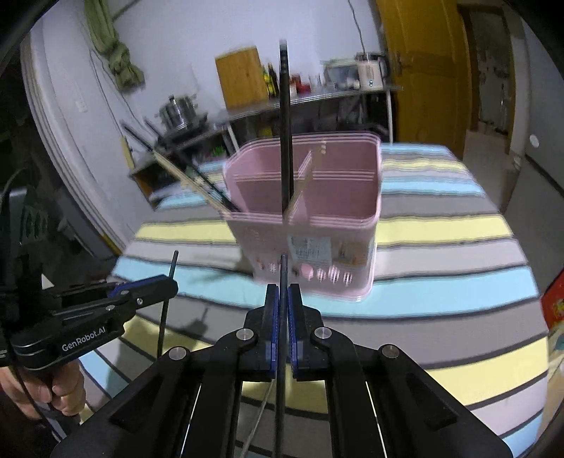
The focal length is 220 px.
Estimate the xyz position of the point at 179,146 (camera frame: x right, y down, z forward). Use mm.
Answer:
(-586, -520, 1084)

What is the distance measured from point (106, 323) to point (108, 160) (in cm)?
137.8

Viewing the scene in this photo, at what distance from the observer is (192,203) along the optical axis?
1.476ft

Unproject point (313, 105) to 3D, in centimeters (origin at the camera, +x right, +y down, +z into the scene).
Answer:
(24.1, -96.7, 137.7)

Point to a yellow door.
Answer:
(423, 70)

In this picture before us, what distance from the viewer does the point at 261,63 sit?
113.2cm

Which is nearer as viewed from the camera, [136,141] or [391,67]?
[391,67]

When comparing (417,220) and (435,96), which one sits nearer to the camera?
(417,220)

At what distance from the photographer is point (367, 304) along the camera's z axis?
0.208 metres

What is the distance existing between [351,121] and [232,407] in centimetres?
169.2

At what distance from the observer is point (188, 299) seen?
0.272 meters

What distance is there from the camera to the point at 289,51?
3.658 feet

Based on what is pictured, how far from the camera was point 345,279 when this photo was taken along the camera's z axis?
0.670 feet

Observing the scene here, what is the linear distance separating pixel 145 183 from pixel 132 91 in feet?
2.658

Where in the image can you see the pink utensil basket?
(317, 218)

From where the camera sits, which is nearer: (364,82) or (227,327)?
(227,327)

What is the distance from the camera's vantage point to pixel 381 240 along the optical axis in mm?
262

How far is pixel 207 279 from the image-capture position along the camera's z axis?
0.290 metres

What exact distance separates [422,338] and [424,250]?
114 mm
